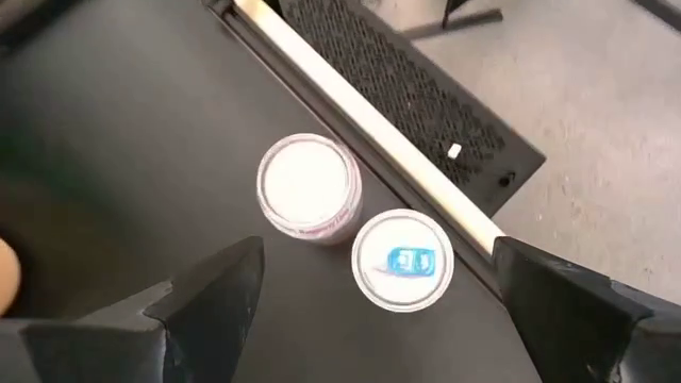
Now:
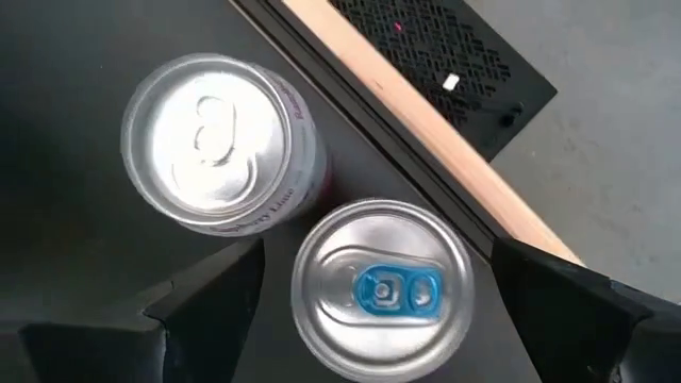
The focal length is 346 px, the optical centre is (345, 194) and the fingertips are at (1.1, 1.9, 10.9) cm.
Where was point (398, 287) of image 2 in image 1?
[411, 259]
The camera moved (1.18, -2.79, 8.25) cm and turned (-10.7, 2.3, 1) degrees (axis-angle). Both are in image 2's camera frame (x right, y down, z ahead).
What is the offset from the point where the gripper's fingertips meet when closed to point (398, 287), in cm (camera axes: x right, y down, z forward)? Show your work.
In image 1: (411, 259)
Lens distortion: small
With the camera's turn undone = (411, 259) rotated by (10.7, -2.3, -1) degrees = (396, 192)
Parallax in y = 192 - 287 = -95 px
Pixels from centre = 192 - 194 = -2 px
Depth = (focal length * move down - pixels from centre * move ahead) / parallax = (346 * (-2.79) - (-2) * 8.25) / (-95) = (-965.34 - (-16.5)) / (-95) = -948.84 / (-95) = 10.0 cm
Right of the camera = (x - centre x) * depth / focal length = (398 - 345) * 10.0 / 346 = 1.5 cm
Down from the camera = (y - centre y) * depth / focal length = (287 - 194) * 10.0 / 346 = 2.7 cm
Offset = (right, down, depth) - fingertips = (1.5, 2.7, 10.0) - (1.1, 1.9, 10.9) = (0.4, 0.8, -0.9) cm
Would closing now pinch that exact spot? yes
